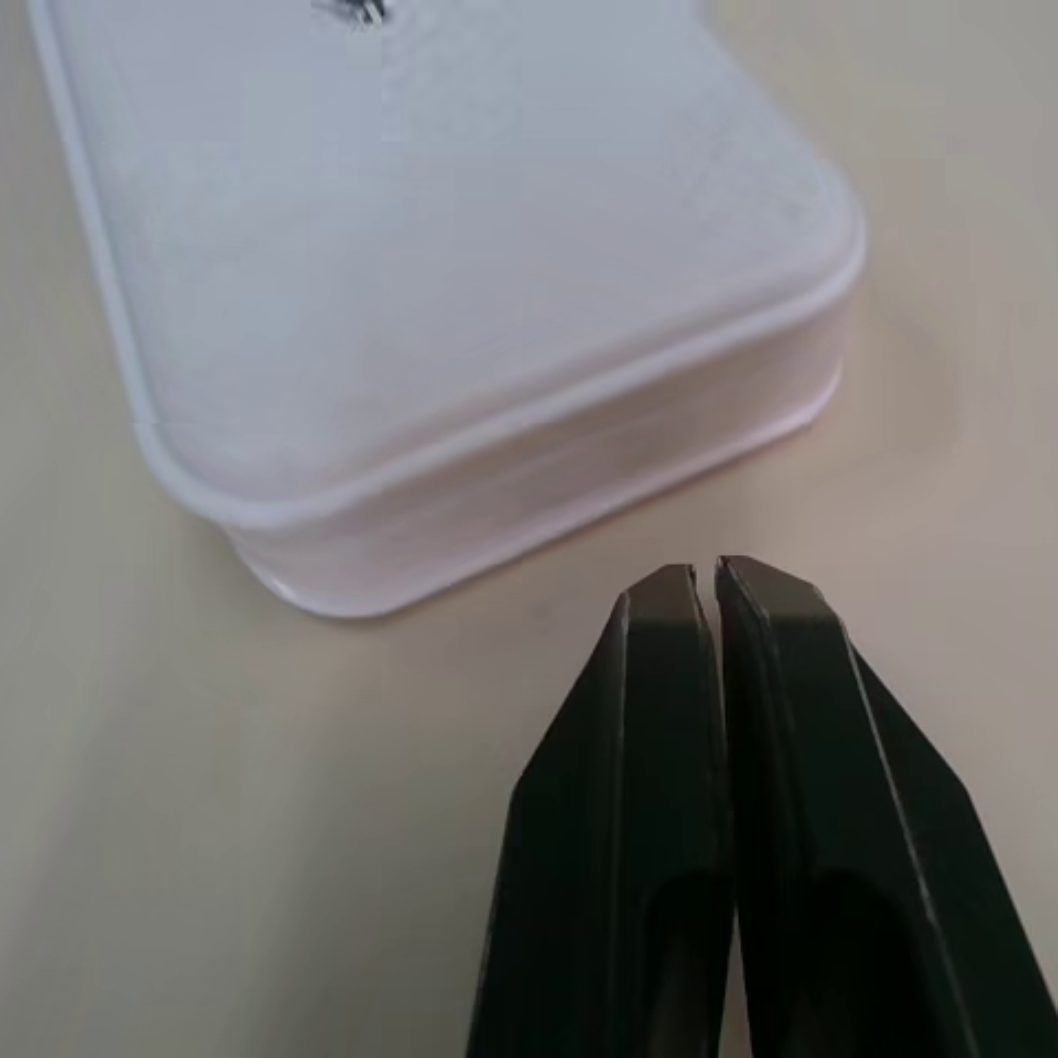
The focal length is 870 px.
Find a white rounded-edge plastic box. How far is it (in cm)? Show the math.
Location: (459, 274)
Endpoints: (112, 330), (811, 154)
Apparent size = √((811 - 112)² + (330 - 154)²) = 721 px
True size ≈ 8.2 cm
Depth = focal length · true size / apparent size = 870 · 8.2 / 721 = 9.9 cm
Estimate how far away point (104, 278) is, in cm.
10.0
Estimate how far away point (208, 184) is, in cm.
10.4
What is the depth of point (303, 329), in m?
0.095
